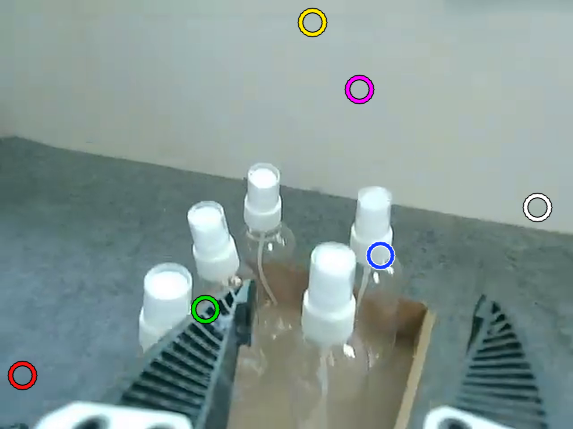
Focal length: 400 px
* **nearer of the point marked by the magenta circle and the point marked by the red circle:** The point marked by the red circle
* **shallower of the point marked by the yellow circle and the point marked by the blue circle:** The point marked by the blue circle
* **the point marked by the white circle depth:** 38.1 cm
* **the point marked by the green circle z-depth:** 10.8 cm
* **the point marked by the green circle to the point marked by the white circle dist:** 37.2 cm
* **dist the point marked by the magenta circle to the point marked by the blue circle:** 21.4 cm
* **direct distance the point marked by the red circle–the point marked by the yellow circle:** 36.4 cm
